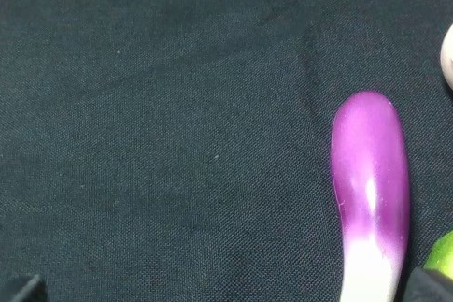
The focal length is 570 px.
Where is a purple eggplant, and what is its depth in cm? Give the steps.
Position in the image: (370, 163)
Edges: (342, 235), (407, 235)
Size in pixels = 407 - 342 = 65 px
Physical size: about 4.0 cm
Depth = focal length * physical size / size in pixels = 570 * 4.0 / 65 = 35.1 cm
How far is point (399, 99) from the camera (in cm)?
44.4
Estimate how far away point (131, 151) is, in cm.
42.6
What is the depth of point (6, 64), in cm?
47.4
